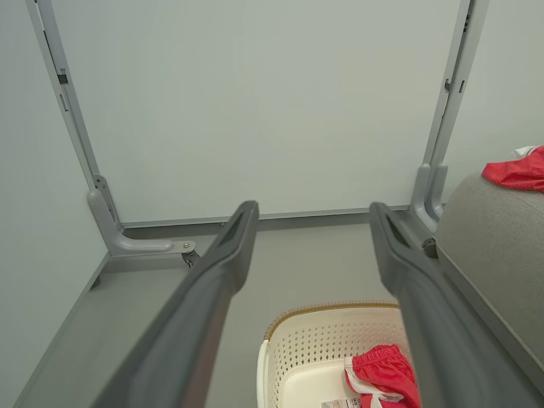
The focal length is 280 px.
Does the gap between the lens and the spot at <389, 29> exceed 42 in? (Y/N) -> N
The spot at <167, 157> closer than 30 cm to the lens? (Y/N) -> N
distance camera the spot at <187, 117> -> approximately 72.5 cm
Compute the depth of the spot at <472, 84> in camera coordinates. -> approximately 72.3 cm
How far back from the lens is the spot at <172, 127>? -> approximately 73.6 cm
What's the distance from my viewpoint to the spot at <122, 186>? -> approximately 80.9 cm
